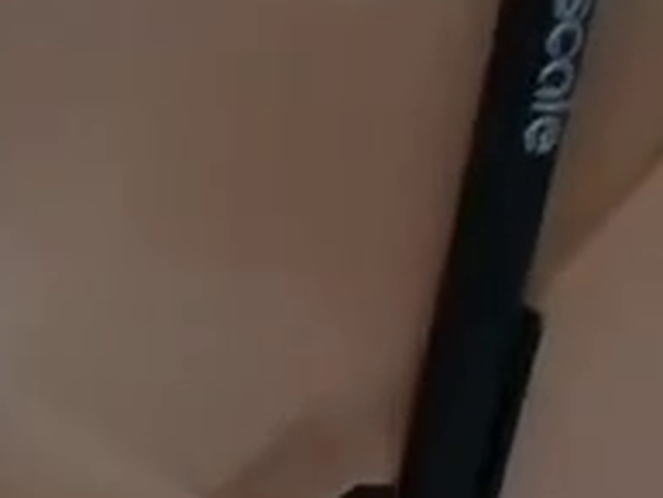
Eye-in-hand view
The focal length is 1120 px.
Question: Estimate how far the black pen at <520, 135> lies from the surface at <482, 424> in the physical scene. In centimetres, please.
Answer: 4 cm.

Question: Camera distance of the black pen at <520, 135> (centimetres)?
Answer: 13 cm.

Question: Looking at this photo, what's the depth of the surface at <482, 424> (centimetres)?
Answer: 15 cm.

